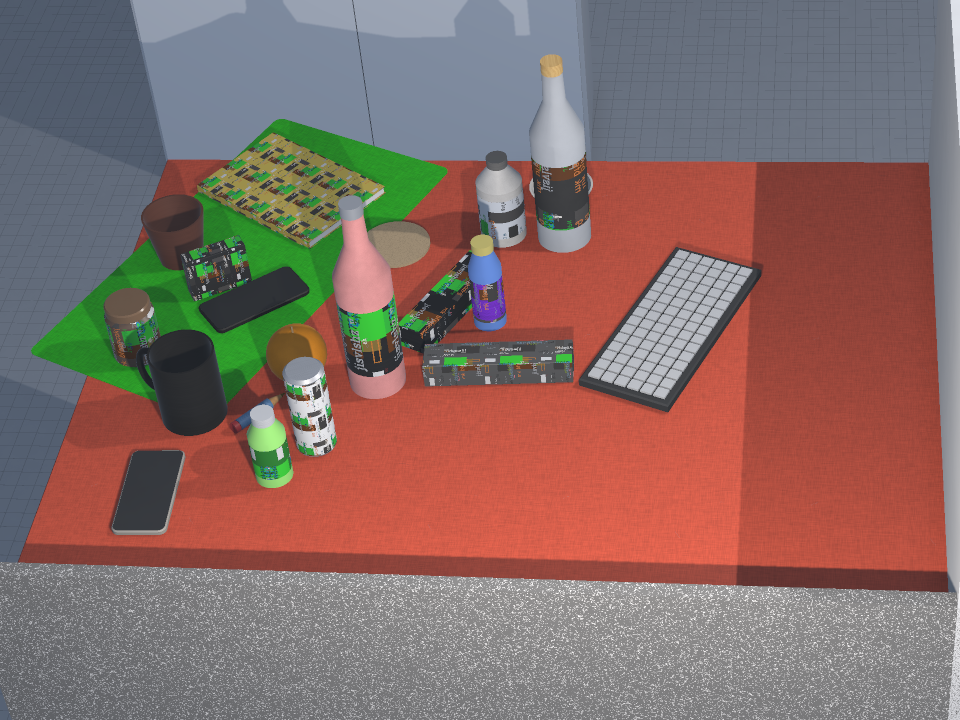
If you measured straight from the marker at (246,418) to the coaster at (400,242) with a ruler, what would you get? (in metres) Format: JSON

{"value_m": 0.41}

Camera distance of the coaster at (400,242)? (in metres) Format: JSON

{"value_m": 3.17}

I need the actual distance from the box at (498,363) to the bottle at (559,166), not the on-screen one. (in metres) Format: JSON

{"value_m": 0.31}

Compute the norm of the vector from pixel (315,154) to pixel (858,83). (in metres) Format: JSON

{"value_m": 1.60}

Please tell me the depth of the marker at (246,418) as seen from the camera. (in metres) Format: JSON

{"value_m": 2.91}

